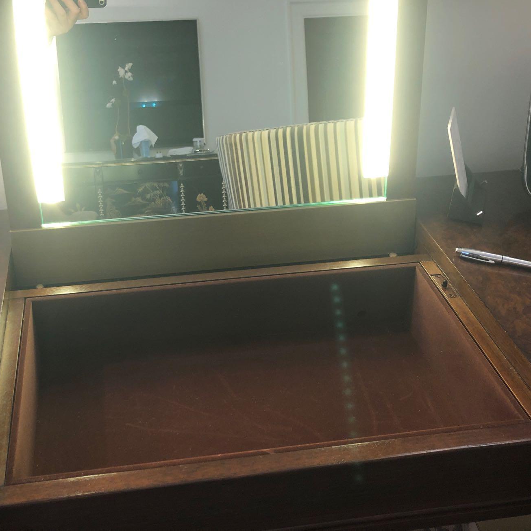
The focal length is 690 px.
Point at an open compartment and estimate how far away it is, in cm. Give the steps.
Position in the image: (242, 369)
Endpoints: (15, 393), (478, 349)
Apparent size = sqrt((478 - 15)**2 + (393 - 349)**2) = 465 px
Real size ~ 46.2 cm
Depth = focal length * real size / apparent size = 690 * 46.2 / 465 = 68.6 cm
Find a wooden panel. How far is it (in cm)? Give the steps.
Position in the image: (213, 241)
Endpoints: (15, 257), (412, 225)
Apparent size = sqrt((412 - 15)**2 + (257 - 225)**2) = 398 px
Real size ~ 42.7 cm
Depth = focal length * real size / apparent size = 690 * 42.7 / 398 = 74.0 cm
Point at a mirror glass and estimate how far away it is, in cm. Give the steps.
Position in the image: (205, 81)
Endpoints: (23, 97), (394, 68)
Apparent size = sqrt((394 - 23)**2 + (97 - 68)**2) = 372 px
Real size ~ 38.7 cm
Depth = focal length * real size / apparent size = 690 * 38.7 / 372 = 71.8 cm
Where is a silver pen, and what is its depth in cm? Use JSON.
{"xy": [508, 260], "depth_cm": 69.7}
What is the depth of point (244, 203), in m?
0.749
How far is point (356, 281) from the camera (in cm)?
74.0
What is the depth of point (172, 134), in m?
0.734
